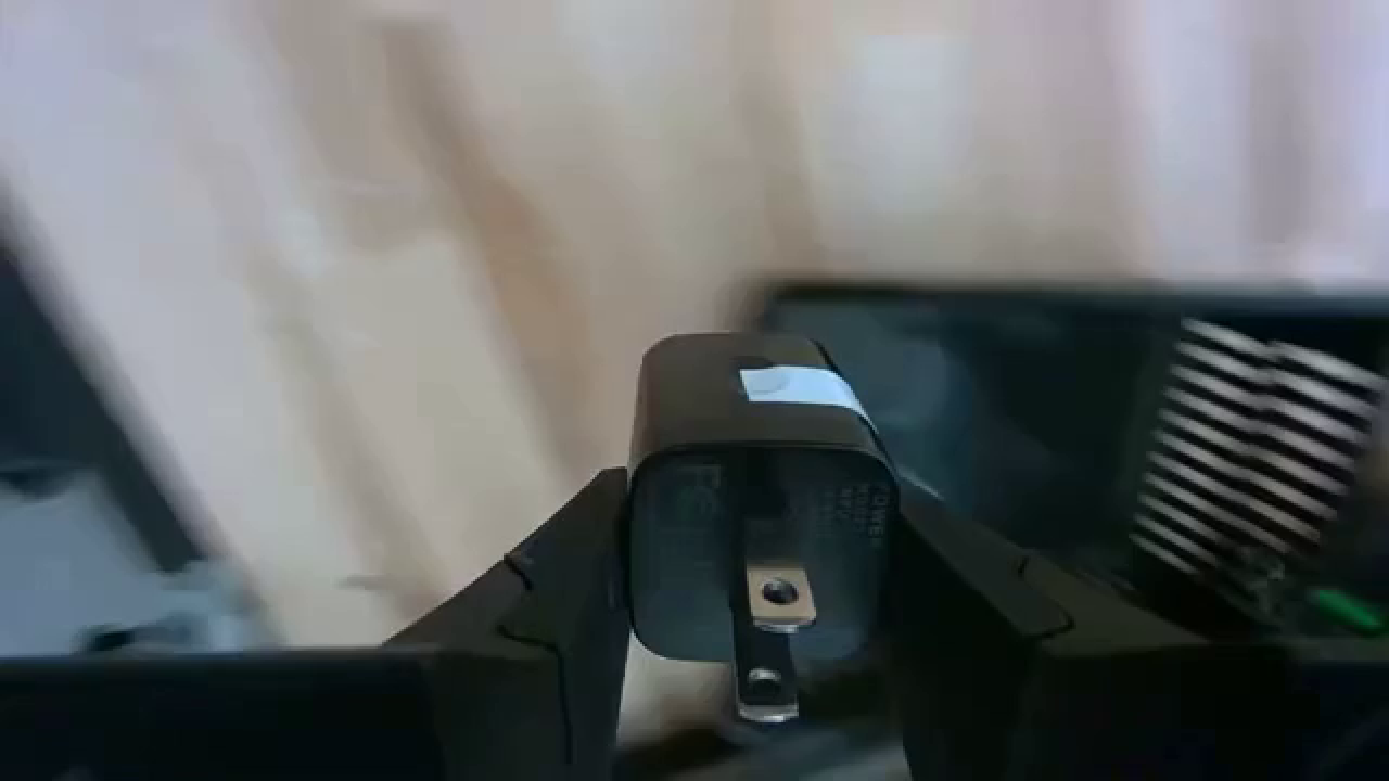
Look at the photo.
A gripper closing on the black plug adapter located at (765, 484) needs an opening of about 3.2 cm.
